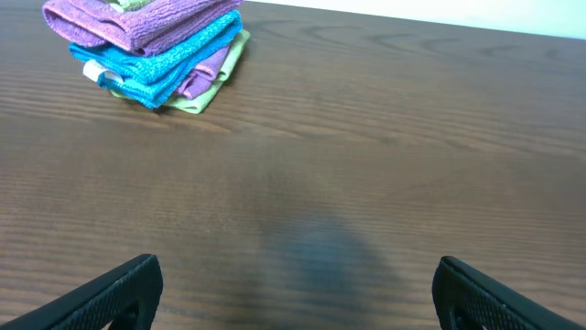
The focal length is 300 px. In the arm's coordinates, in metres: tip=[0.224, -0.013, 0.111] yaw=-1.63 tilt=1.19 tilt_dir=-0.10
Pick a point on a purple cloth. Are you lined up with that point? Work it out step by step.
Purple cloth: at (196, 83)
Spot straight below the gripper: below the picture
Offset right in the picture ≈ -0.095 m
Offset up in the picture ≈ 0.234 m
Picture right, in the arm's axes = (cos(yaw), sin(yaw)) = (cos(-1.63), sin(-1.63)) = (-0.059, -0.998)
Picture up, in the arm's axes = (-sin(yaw), cos(yaw)) = (0.998, -0.059)
Move = offset right × picture right + offset up × picture up = -0.095 × (-0.059, -0.998) + 0.234 × (0.998, -0.059) = (0.239, 0.081) m
Target = tip + move = (0.224, -0.013) + (0.239, 0.081) = (0.463, 0.068) m
Distance to move = √(0.239² + 0.081²) = 0.252 m
Lined up (within 0.02 m)? 0.252 ≥ 0.02, so no
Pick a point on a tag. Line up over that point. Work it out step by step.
Tag: at (94, 69)
Spot straight below the gripper: below the picture
Offset right in the picture ≈ -0.167 m
Offset up in the picture ≈ 0.189 m
Picture right, in the arm's axes = (cos(yaw), sin(yaw)) = (cos(-1.63), sin(-1.63)) = (-0.059, -0.998)
Picture up, in the arm's axes = (-sin(yaw), cos(yaw)) = (0.998, -0.059)
Move = offset right × picture right + offset up × picture up = -0.167 × (-0.059, -0.998) + 0.189 × (0.998, -0.059) = (0.198, 0.156) m
Target = tip + move = (0.224, -0.013) + (0.198, 0.156) = (0.422, 0.143) m
Distance to move = √(0.198² + 0.156²) = 0.252 m
Lined up already (within 0.02 m)? 0.252 ≥ 0.02, so no
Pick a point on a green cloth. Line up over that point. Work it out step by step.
Green cloth: at (194, 105)
Spot straight below the gripper: below the picture
Offset right in the picture ≈ -0.094 m
Offset up in the picture ≈ 0.216 m
Picture right, in the arm's axes = (cos(yaw), sin(yaw)) = (cos(-1.63), sin(-1.63)) = (-0.059, -0.998)
Picture up, in the arm's axes = (-sin(yaw), cos(yaw)) = (0.998, -0.059)
Move = offset right × picture right + offset up × picture up = -0.094 × (-0.059, -0.998) + 0.216 × (0.998, -0.059) = (0.221, 0.081) m
Target = tip + move = (0.224, -0.013) + (0.221, 0.081) = (0.445, 0.068) m
Distance to move = √(0.221² + 0.081²) = 0.235 m
Lined up already (within 0.02 m)? 0.235 ≥ 0.02, so no
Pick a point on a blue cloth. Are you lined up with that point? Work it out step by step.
Blue cloth: at (153, 74)
Spot straight below the gripper: below the picture
Offset right in the picture ≈ -0.122 m
Offset up in the picture ≈ 0.200 m
Picture right, in the arm's axes = (cos(yaw), sin(yaw)) = (cos(-1.63), sin(-1.63)) = (-0.059, -0.998)
Picture up, in the arm's axes = (-sin(yaw), cos(yaw)) = (0.998, -0.059)
Move = offset right × picture right + offset up × picture up = -0.122 × (-0.059, -0.998) + 0.200 × (0.998, -0.059) = (0.207, 0.110) m
Target = tip + move = (0.224, -0.013) + (0.207, 0.110) = (0.431, 0.097) m
Distance to move = √(0.207² + 0.110²) = 0.234 m
Lined up (within 0.02 m)? 0.234 ≥ 0.02, so no
